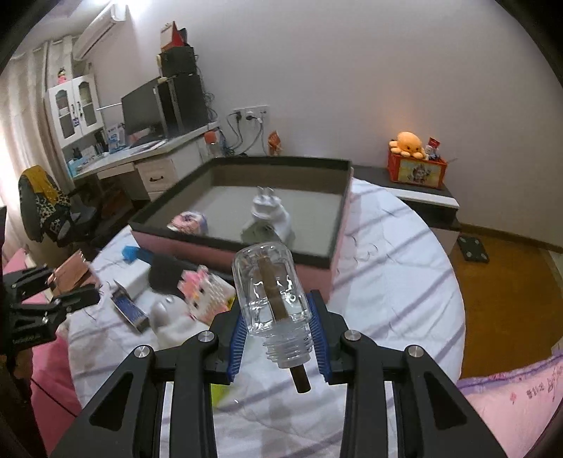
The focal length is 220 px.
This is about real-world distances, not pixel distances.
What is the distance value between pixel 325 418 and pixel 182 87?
141.1 cm

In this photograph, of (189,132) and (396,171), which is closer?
(396,171)

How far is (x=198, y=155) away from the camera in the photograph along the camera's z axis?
3.787ft

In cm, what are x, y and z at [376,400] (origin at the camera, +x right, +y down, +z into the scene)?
(2.8, 4.5, 4.4)

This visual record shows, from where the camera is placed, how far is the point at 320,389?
13.4 centimetres

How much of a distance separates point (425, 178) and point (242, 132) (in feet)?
3.751

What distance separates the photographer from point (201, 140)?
3.736ft

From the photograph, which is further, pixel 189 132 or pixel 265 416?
pixel 189 132

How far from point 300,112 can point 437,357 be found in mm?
1316

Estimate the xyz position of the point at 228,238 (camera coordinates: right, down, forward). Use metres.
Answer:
(-0.066, -0.004, 0.288)

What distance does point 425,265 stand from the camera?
0.695 ft

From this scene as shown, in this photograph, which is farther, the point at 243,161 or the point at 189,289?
the point at 243,161

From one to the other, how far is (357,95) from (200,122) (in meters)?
0.952

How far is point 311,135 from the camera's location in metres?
1.201

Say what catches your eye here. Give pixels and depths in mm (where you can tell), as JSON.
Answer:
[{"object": "clear glass jar", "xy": [271, 289]}, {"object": "nightstand", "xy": [422, 197], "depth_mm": 883}, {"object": "white figurine", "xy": [271, 215], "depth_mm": 238}, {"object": "pink-white block toy", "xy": [208, 292], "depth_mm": 173}]

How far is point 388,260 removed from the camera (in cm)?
22.8

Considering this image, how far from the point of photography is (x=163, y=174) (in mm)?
1016

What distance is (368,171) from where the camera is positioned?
1.141m
